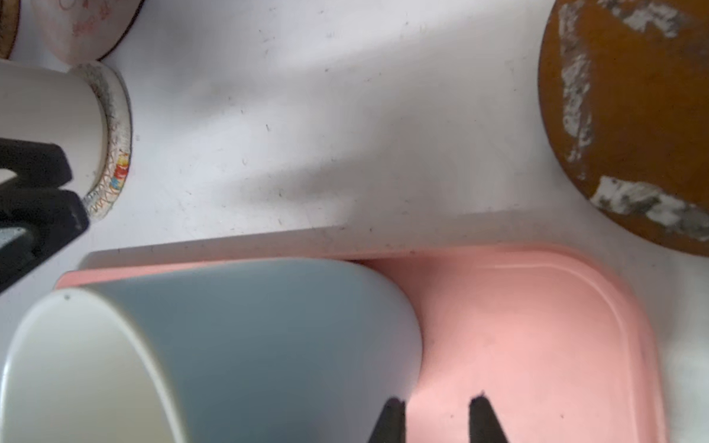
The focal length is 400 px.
By my estimate, pixel column 161, row 356 is 8.6 cm from the camera.
The camera's distance to pixel column 96, row 119 comes out to 29.2 cm.
Along the optical axis, pixel column 323, row 222 lies beyond pixel column 513, row 411 by 5.5 cm.
